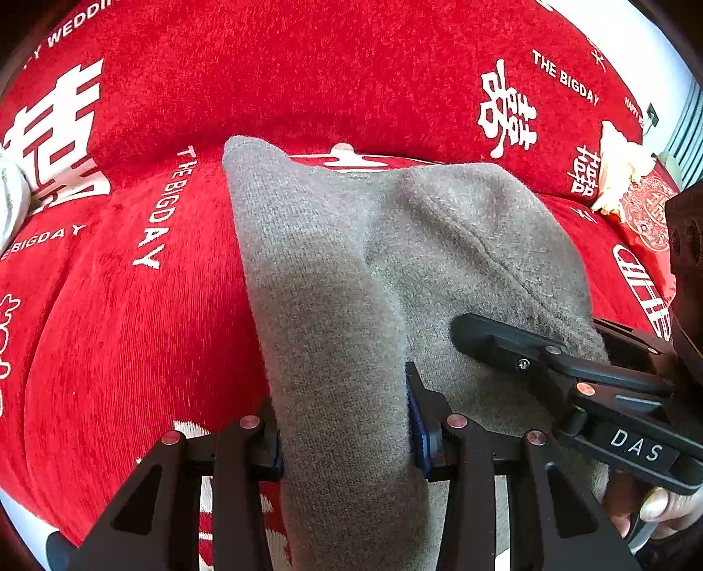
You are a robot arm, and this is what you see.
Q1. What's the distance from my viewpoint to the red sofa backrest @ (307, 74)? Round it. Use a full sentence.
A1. Along the camera's viewing axis, the red sofa backrest @ (307, 74) is 11 in out.

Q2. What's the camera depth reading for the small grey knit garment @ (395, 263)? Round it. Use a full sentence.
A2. The estimated depth of the small grey knit garment @ (395, 263) from the camera is 5 in.

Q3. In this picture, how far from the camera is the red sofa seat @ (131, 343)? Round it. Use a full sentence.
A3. From the lens, the red sofa seat @ (131, 343) is about 6 in away.

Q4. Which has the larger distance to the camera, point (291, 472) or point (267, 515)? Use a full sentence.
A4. Between point (291, 472) and point (267, 515), the one lying at greater depth is point (267, 515).

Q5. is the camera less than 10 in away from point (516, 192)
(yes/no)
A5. Yes

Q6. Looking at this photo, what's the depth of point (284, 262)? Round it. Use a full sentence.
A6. The distance from the camera to point (284, 262) is 4 in.

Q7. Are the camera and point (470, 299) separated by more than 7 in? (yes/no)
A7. No

